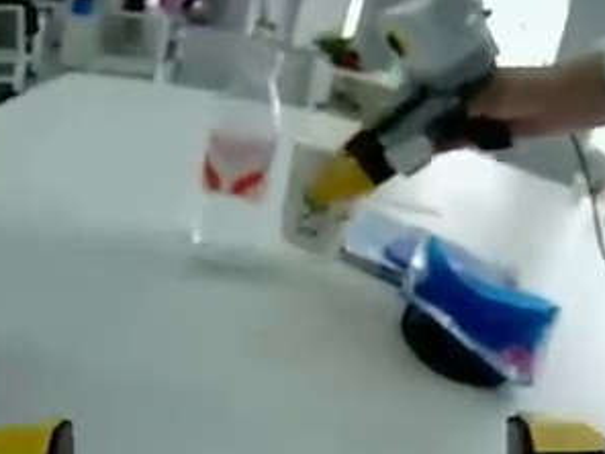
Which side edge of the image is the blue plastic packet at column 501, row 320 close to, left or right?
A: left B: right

B

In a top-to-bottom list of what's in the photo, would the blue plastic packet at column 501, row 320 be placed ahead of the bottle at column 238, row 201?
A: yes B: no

B

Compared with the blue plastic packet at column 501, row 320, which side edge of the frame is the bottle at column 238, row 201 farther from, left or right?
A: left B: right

B

